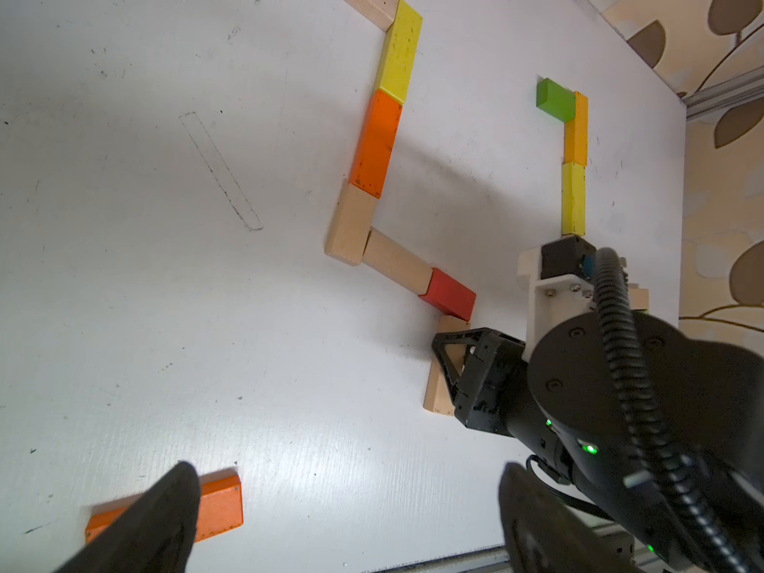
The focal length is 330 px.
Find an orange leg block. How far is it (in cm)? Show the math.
Location: (375, 142)
Opposite edges: (364, 190), (389, 95)
Apparent size = sqrt((389 - 364)^2 + (190 - 95)^2) = 98 px
True size ≈ 8.8 cm
Depth = focal length * true size / apparent size = 330 * 8.8 / 98 = 29.6 cm
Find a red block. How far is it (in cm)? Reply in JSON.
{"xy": [448, 296], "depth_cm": 31.9}
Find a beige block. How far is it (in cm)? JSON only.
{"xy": [386, 256], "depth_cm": 29.0}
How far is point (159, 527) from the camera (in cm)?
7.6
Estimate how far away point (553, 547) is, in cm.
7.0
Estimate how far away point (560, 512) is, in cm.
7.4
